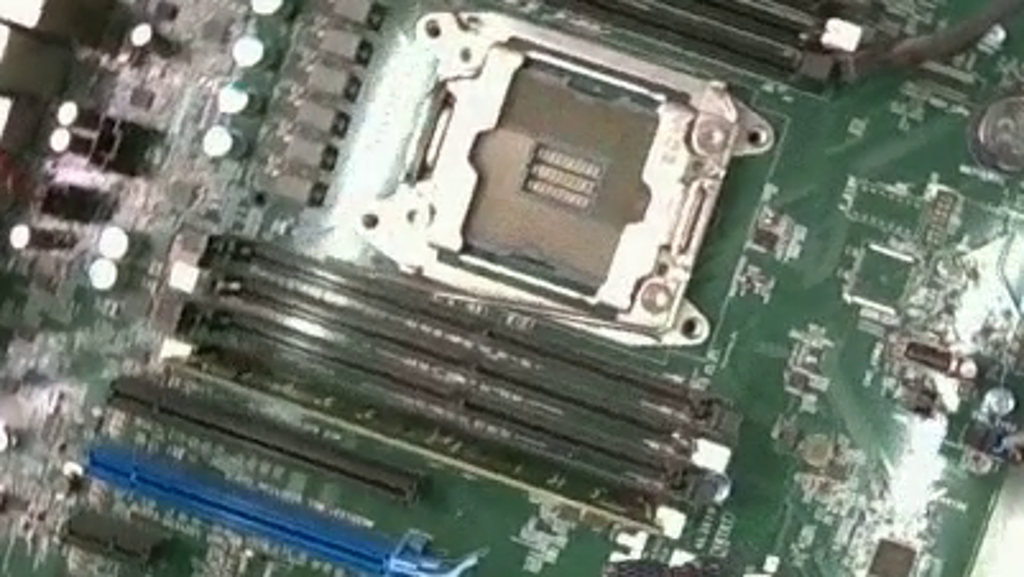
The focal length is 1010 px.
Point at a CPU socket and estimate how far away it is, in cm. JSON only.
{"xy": [565, 174], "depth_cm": 27.9}
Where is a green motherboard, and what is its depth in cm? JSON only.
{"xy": [851, 315], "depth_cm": 28.1}
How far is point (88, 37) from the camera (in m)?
0.278
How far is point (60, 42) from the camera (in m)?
0.274
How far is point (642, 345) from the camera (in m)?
0.282
